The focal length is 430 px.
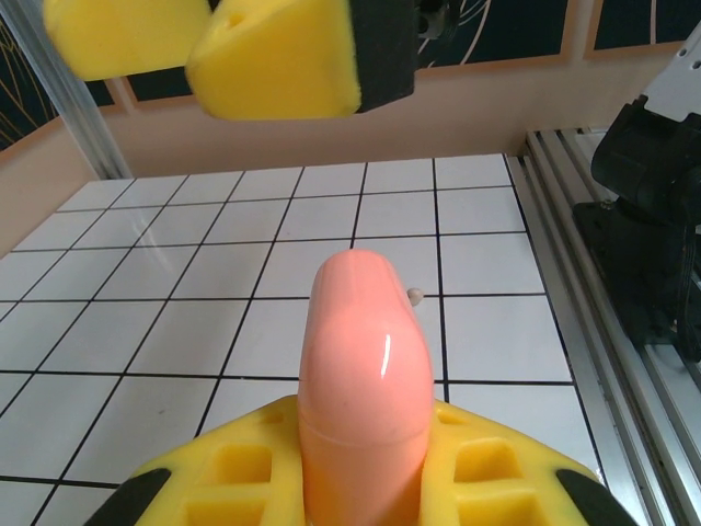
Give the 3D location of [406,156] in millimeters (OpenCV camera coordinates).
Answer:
(97, -181, 718)

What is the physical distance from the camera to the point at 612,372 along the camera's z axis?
34.4cm

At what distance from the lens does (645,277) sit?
0.393 m

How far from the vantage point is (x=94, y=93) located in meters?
0.719

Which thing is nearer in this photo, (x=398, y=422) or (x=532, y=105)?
(x=398, y=422)

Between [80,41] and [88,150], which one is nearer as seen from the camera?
[80,41]

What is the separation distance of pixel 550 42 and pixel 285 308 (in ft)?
1.671

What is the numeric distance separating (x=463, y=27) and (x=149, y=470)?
2.179 ft

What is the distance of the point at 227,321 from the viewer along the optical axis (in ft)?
1.460

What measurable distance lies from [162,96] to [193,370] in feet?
1.684

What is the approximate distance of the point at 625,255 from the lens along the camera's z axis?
1.300 feet

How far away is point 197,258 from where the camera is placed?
1.762ft

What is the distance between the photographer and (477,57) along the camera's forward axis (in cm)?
61.3

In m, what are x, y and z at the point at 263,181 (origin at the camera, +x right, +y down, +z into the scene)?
(-0.131, -0.130, 0.668)

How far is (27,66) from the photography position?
0.657 meters

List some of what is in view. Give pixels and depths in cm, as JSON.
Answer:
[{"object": "charging case", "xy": [362, 362], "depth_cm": 6.1}]

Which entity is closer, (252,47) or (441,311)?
(252,47)

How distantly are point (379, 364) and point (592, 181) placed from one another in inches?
22.95
